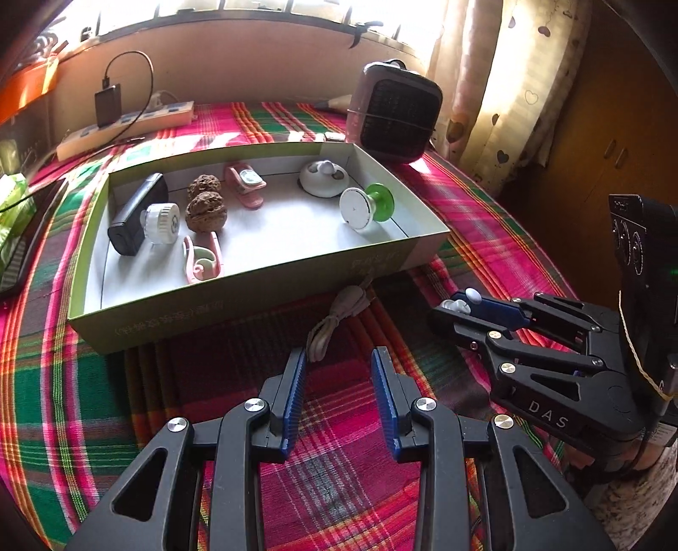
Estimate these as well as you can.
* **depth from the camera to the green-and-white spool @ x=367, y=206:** 0.181 meters
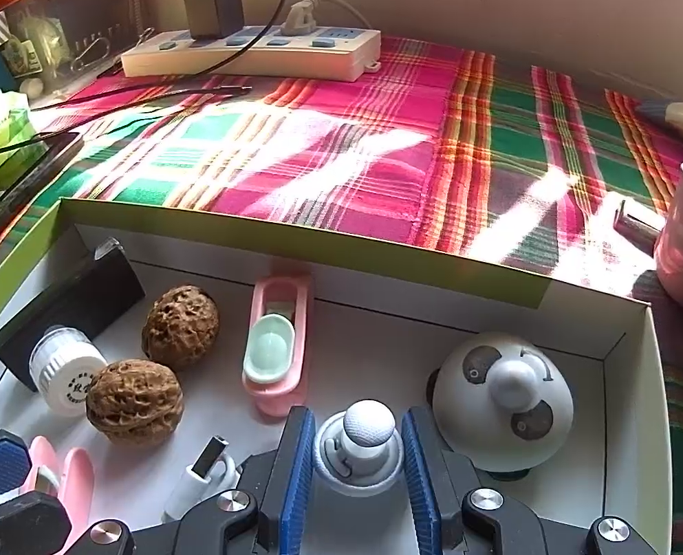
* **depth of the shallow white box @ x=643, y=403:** 0.101 meters
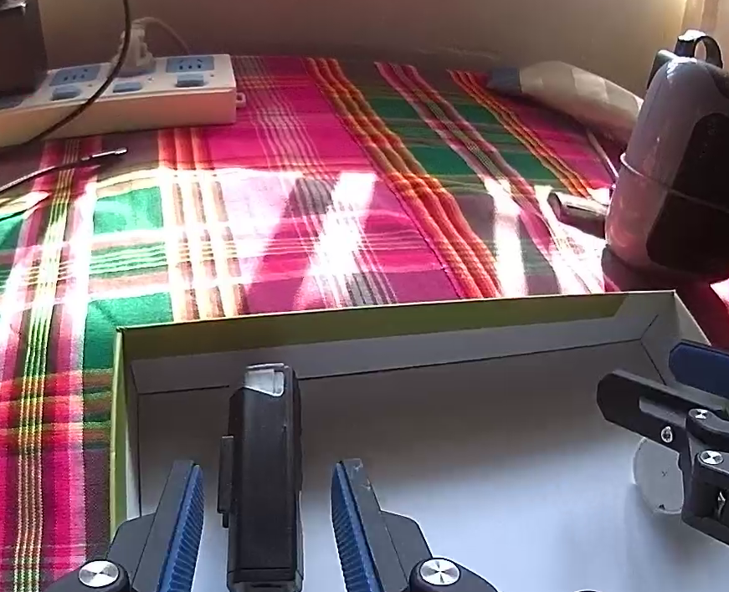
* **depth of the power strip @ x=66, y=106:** 0.267 meters
